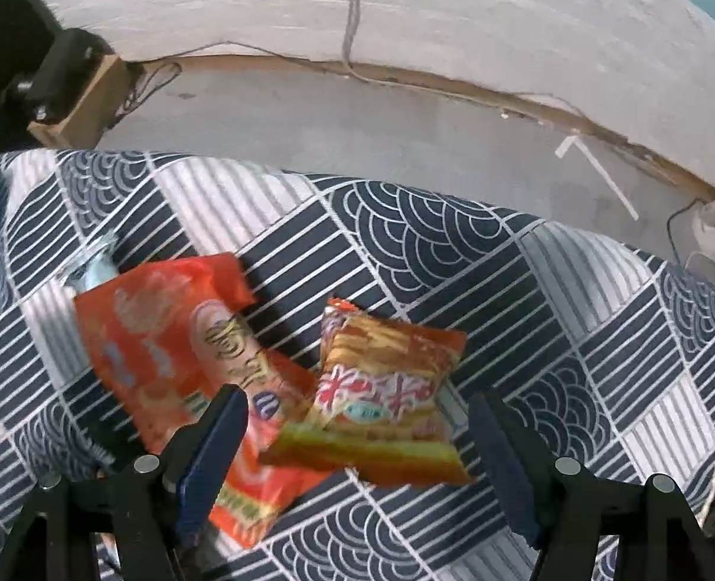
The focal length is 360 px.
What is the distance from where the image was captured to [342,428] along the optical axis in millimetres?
120

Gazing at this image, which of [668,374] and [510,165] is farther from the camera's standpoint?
[510,165]

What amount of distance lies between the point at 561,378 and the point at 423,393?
10.9 centimetres

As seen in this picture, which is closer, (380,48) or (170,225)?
(170,225)

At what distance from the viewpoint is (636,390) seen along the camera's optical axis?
174mm

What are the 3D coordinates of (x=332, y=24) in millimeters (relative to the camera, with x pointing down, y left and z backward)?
(-479, 45, -528)

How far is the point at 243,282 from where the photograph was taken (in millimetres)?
177

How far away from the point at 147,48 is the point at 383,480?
929 mm

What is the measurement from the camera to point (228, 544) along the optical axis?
17.0cm

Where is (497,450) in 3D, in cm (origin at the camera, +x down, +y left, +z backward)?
(4.2, -3.7, -8.4)

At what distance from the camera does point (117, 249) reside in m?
0.189

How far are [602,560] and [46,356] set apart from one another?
0.405 metres

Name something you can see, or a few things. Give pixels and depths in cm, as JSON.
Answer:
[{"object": "red snack bag", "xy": [179, 366], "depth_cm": 14.7}, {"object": "small bag", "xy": [380, 401], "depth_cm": 12.5}]

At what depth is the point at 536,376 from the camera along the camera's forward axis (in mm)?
183

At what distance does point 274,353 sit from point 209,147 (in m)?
0.600

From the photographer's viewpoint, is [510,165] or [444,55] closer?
[444,55]

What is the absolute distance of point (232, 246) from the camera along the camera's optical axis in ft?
0.622

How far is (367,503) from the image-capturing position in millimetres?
178
